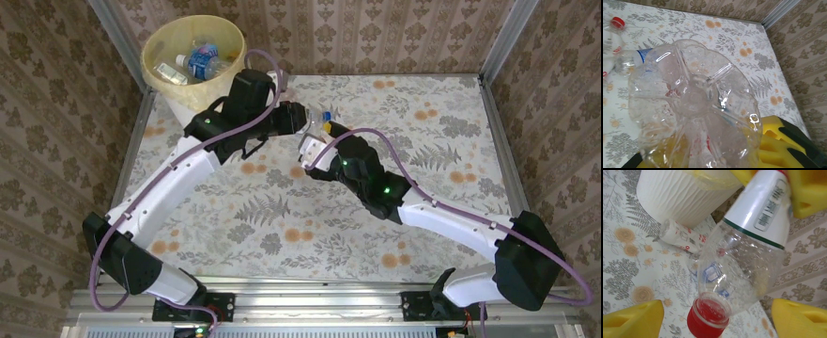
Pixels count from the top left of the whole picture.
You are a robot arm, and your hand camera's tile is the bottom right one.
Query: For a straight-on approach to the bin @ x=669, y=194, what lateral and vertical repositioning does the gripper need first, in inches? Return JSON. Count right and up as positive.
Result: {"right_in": -4.4, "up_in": 2.5}
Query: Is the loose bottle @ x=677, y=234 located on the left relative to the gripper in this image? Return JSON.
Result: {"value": true}
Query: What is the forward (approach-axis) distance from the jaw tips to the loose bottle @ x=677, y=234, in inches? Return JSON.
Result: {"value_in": 10.9}
